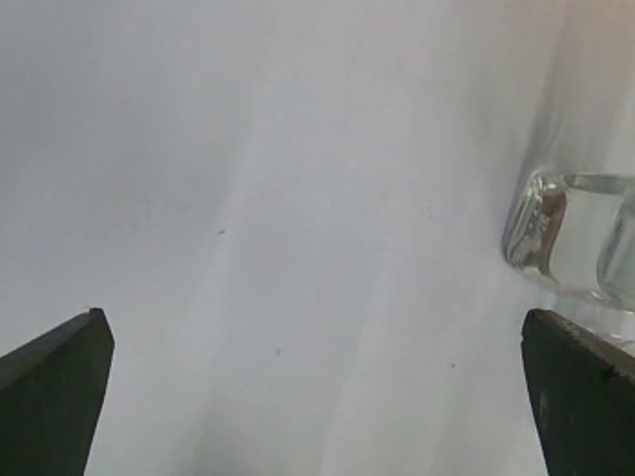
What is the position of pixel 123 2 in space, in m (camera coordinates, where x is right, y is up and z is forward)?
(-0.064, 0.077, 0.235)

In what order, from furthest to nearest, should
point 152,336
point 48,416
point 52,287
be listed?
point 152,336
point 52,287
point 48,416

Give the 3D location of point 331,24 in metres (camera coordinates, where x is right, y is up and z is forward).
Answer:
(0.005, 0.083, 0.278)

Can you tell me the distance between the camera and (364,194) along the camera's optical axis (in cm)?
29.8

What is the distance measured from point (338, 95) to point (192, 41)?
64 mm

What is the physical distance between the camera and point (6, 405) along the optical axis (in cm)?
10.3

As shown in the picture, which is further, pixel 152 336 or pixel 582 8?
pixel 582 8

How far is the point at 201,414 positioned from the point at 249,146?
0.340 feet

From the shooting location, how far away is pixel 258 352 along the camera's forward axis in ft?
0.924

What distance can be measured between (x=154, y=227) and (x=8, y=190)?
50 millimetres

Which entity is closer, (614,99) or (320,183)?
(320,183)

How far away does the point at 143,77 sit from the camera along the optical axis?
242 millimetres

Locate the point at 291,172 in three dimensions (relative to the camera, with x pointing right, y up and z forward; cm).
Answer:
(-1.0, 2.6, 27.8)

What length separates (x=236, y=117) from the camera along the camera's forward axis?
10.33 inches

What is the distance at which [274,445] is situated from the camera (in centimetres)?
29.2

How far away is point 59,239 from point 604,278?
0.759 feet

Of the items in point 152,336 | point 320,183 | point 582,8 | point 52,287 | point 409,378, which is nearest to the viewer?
point 52,287

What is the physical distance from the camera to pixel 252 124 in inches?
10.49

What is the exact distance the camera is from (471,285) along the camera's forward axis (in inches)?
13.37

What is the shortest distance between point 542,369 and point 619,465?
0.115 ft

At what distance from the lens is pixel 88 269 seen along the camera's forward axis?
0.791 ft

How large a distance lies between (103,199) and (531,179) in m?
0.209
